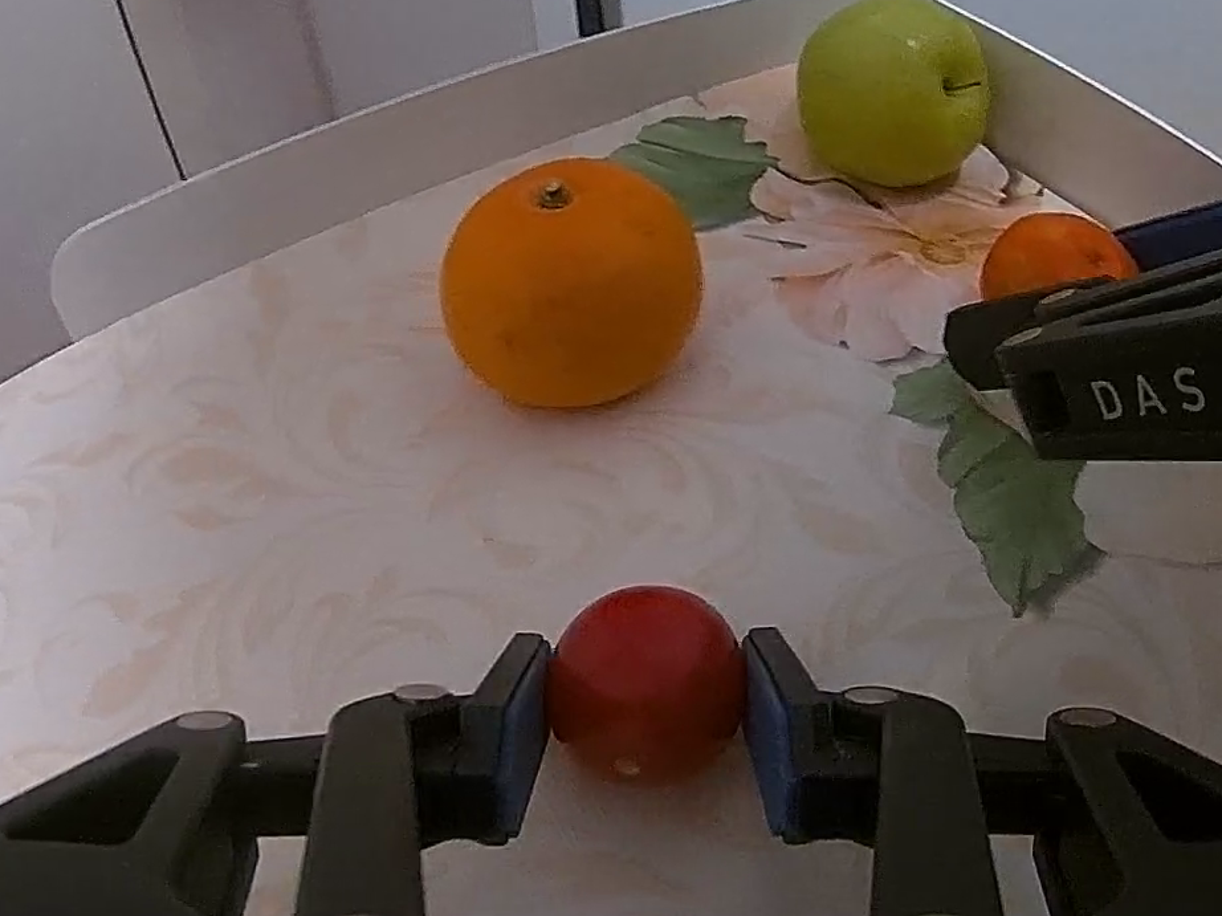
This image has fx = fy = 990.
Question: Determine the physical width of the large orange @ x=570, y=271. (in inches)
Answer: 2.2

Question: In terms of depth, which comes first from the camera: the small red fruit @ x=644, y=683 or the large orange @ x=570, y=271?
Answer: small red fruit

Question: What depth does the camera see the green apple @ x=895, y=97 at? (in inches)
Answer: 9.6

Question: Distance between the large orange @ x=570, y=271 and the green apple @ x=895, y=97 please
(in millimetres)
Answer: 108

